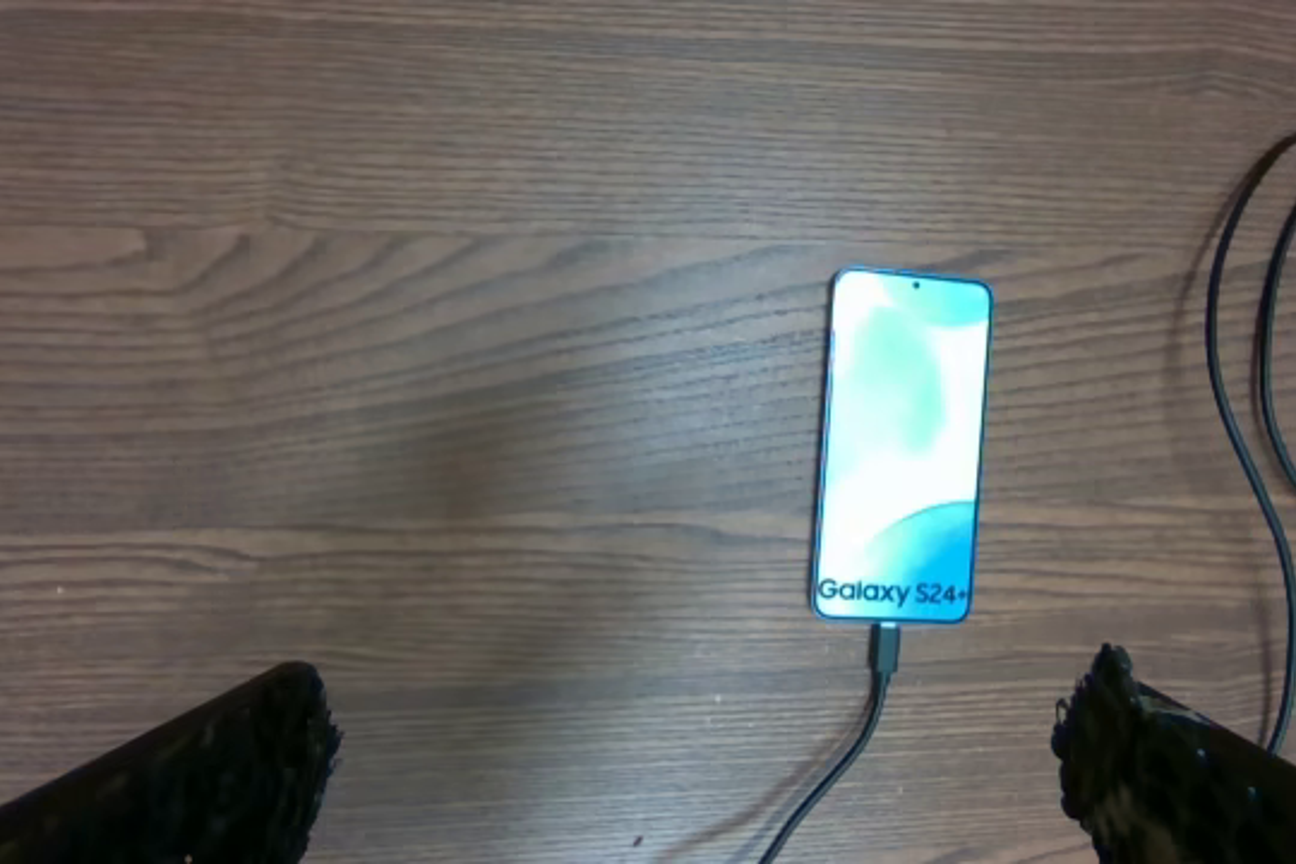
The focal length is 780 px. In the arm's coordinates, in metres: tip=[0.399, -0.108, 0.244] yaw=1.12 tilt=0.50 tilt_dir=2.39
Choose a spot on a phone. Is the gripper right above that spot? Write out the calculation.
Phone: pixel (906, 404)
Where the gripper would land: (619, 518)
Offset right in the image ≈ 0.128 m
Offset up in the image ≈ 0.052 m
Image right, in the arm's axes = (cos(yaw), sin(yaw)) = (cos(1.12), sin(1.12)) = (0.436, 0.900)
Image up, in the arm's axes = (-sin(yaw), cos(yaw)) = (-0.900, 0.436)
Move = offset right × image right + offset up × image up = 0.128 × (0.436, 0.900) + 0.052 × (-0.900, 0.436) = (0.009, 0.138) m
Target = tip + move = (0.399, -0.108) + (0.009, 0.138) = (0.408, 0.030) m
Length of the move = √(0.009² + 0.138²) = 0.138 m
Lined up (within 0.02 m)? 0.138 ≥ 0.02, so no
